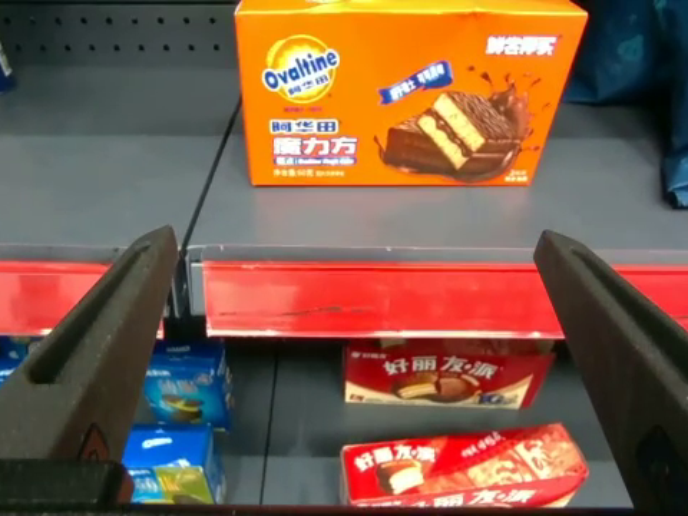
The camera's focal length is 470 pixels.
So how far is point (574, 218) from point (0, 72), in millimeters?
Approximately 466 mm.

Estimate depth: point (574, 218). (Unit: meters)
Approximately 0.265 m.

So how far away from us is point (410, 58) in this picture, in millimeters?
Approximately 236 mm.

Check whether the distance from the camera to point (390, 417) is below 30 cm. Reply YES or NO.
NO.

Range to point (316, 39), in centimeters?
Approximately 22.5 cm.

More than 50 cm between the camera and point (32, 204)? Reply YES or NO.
NO.

